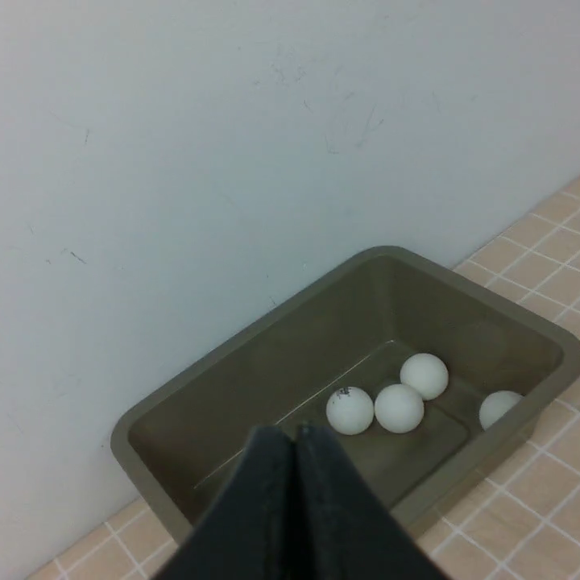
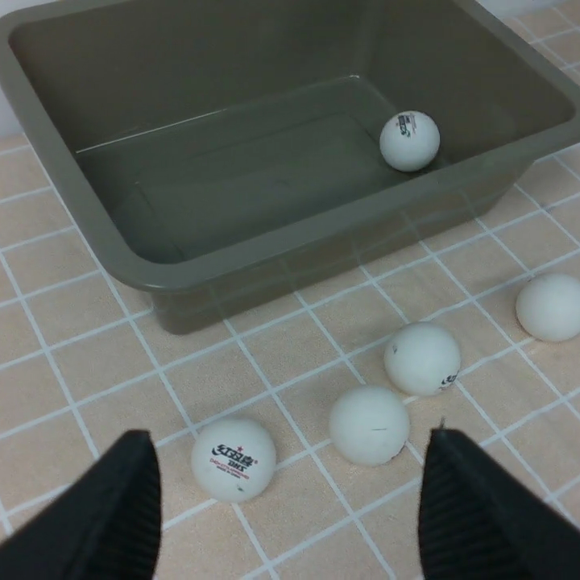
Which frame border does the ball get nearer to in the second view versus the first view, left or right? left
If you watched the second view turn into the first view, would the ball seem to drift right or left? right
